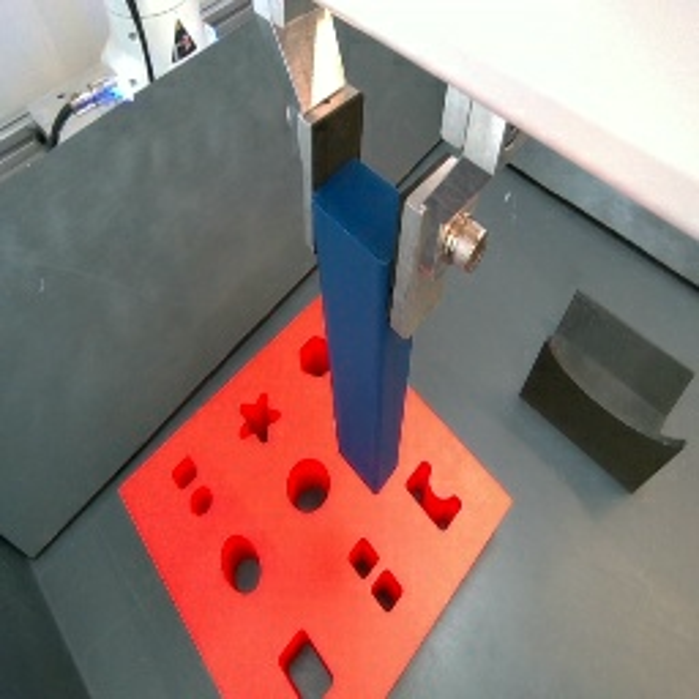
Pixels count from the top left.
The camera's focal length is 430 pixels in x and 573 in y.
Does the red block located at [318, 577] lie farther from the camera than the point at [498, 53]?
Yep.
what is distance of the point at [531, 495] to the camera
0.394 metres.
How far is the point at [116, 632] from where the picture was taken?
0.352 metres.
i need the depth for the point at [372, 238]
0.136 metres.
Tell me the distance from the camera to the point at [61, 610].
0.359 metres.
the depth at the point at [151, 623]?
0.354 metres.
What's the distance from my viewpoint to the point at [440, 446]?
0.363 metres.
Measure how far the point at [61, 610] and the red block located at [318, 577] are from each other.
0.227 metres.
